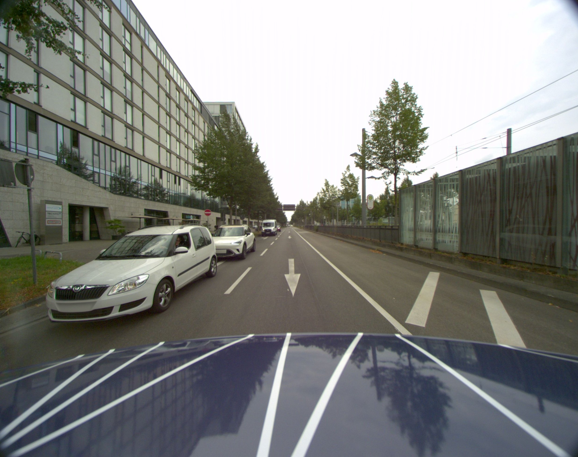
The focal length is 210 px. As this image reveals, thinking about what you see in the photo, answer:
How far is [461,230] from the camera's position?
645 centimetres

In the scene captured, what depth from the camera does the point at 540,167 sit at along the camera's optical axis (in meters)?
4.50

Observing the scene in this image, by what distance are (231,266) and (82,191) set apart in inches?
793

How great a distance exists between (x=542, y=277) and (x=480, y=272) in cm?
120

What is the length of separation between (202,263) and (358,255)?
7643 millimetres

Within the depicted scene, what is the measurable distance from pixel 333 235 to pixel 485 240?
1901 centimetres

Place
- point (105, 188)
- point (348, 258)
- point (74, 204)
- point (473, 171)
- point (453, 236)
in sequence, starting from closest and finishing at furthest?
point (473, 171) < point (453, 236) < point (348, 258) < point (74, 204) < point (105, 188)

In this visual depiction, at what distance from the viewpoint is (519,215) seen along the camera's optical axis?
4946mm

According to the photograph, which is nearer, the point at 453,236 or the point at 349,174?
the point at 453,236

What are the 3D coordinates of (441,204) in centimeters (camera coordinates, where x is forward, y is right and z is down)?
(730, 528, -85)

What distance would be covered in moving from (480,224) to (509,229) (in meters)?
0.75

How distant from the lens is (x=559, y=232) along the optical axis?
4099 mm

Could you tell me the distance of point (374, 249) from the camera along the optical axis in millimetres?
11724

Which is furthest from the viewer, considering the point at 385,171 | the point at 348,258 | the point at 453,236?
the point at 385,171

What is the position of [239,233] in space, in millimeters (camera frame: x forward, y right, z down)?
(12157, -2847, 277)

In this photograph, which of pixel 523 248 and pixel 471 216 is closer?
pixel 523 248

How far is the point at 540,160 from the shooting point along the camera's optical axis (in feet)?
15.0

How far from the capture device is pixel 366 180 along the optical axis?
53.7ft

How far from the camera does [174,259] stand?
4.38 meters

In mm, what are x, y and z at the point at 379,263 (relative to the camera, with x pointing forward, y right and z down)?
(8633, 3681, 1416)

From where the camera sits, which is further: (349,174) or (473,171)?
(349,174)

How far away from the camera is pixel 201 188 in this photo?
72.3ft

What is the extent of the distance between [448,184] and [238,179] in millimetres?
15502
